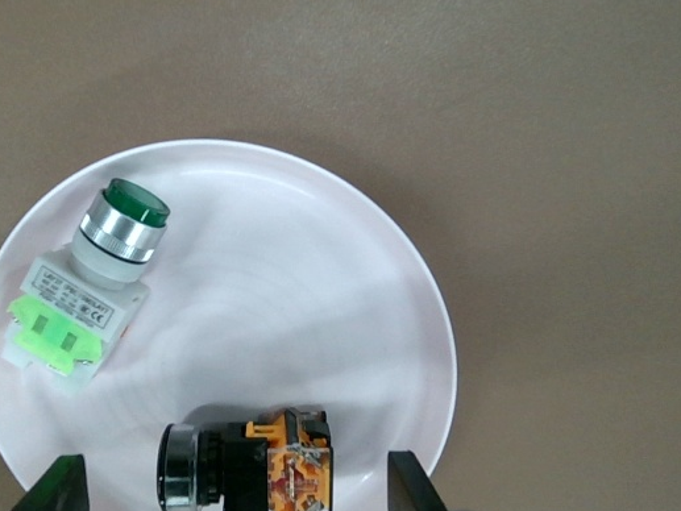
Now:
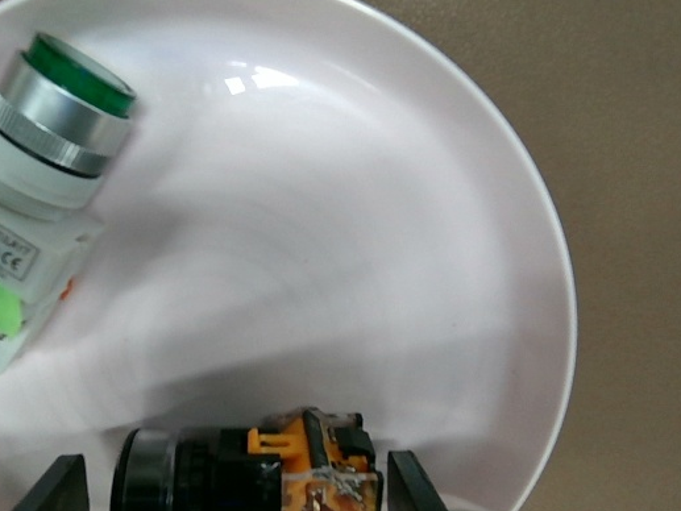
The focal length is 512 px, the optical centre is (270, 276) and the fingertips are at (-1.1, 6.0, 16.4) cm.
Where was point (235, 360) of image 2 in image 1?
[237, 374]
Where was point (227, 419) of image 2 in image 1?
[233, 416]
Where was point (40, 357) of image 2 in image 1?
[105, 376]
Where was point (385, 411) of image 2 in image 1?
[341, 408]
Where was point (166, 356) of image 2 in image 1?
[190, 373]
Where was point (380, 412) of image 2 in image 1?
[337, 409]
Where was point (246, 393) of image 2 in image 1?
[246, 397]
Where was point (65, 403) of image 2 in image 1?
[121, 407]
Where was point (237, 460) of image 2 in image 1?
[238, 441]
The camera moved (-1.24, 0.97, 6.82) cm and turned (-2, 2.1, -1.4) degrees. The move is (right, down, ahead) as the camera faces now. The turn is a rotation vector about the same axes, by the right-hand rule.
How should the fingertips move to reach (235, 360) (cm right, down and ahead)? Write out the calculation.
Same point in image 1: (237, 374)
Lens distortion: small
Without the rotation = (237, 374) rotated by (2, -2.1, 1.4) degrees = (216, 355)
Disparity in x = 216 - 235 = -19 px
Pixels from centre = 216 - 270 = -54 px
Depth = (focal length * move right - pixels from centre * move ahead) / disparity = (512 * (-1.24) - (-54) * 6.82) / (-19) = (-634.88 - (-368.28)) / (-19) = -266.6 / (-19) = 14.0 cm
Right of the camera = (x - centre x) * depth / focal length = (235 - 270) * 14.0 / 512 = -1.0 cm
Down from the camera = (y - centre y) * depth / focal length = (360 - 276) * 14.0 / 512 = 2.3 cm
From the fingertips = (right, down, depth) - fingertips = (-1.0, 2.3, 14.0) - (-1.1, 6.0, 16.4) = (0.1, -3.7, -2.4) cm
If I closed now, would that point be between the fingertips? no
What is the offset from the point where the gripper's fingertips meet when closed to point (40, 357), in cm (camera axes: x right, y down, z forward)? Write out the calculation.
Same point in image 1: (105, 376)
Lens distortion: small
Without the rotation = (105, 376) rotated by (2, -2.1, 1.4) degrees = (83, 354)
Disparity in x = 83 - 40 = 43 px
Pixels from centre = 83 - 270 = -187 px
Depth = (focal length * move right - pixels from centre * move ahead) / disparity = (512 * (-1.24) - (-187) * 6.82) / 43 = (-634.88 - (-1275.34)) / 43 = 640.46 / 43 = 14.9 cm
Right of the camera = (x - centre x) * depth / focal length = (40 - 270) * 14.9 / 512 = -6.7 cm
Down from the camera = (y - centre y) * depth / focal length = (357 - 276) * 14.9 / 512 = 2.4 cm
From the fingertips = (right, down, depth) - fingertips = (-6.7, 2.4, 14.9) - (-1.1, 6.0, 16.4) = (-5.6, -3.6, -1.5) cm
If I closed now, would that point be between the fingertips? no
